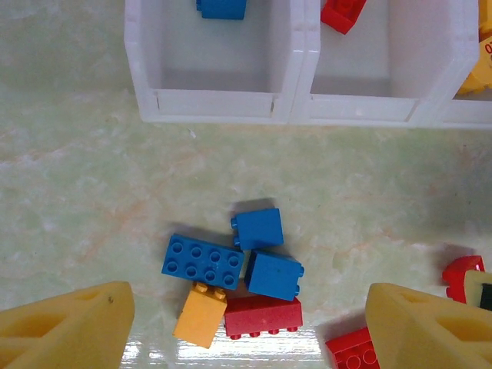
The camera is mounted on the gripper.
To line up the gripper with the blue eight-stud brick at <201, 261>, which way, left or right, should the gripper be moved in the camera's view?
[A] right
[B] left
B
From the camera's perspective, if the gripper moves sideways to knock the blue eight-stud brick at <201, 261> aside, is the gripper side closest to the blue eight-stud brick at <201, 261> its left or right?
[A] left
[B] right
A
